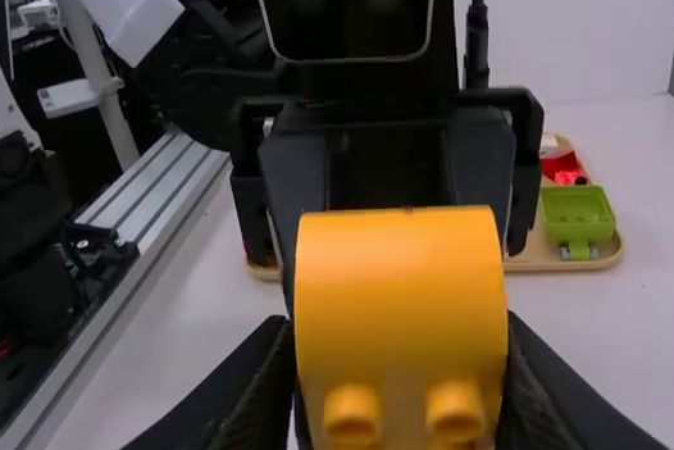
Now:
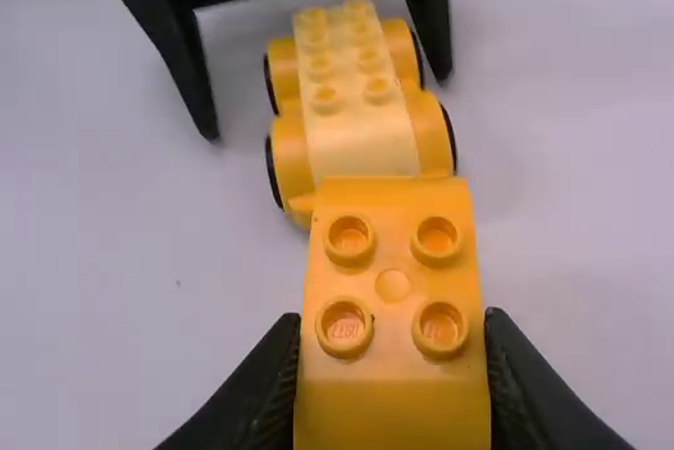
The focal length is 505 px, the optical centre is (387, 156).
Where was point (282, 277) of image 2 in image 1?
out of view
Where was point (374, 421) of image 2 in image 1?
out of view
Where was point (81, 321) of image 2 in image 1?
out of view
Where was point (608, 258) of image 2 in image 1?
out of view
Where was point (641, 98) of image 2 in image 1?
out of view
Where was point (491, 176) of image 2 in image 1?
out of view
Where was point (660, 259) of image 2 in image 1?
out of view
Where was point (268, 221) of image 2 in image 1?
out of view
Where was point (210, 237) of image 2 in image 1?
out of view
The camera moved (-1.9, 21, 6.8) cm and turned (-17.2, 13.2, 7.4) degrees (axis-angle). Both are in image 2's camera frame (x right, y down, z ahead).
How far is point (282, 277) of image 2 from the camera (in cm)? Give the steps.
In image 1: out of view, so can't triangulate
Depth by eye ≈ 16.0 cm
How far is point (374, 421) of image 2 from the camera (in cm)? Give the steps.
In image 1: out of view, so can't triangulate
Depth by eye ≈ 8.0 cm
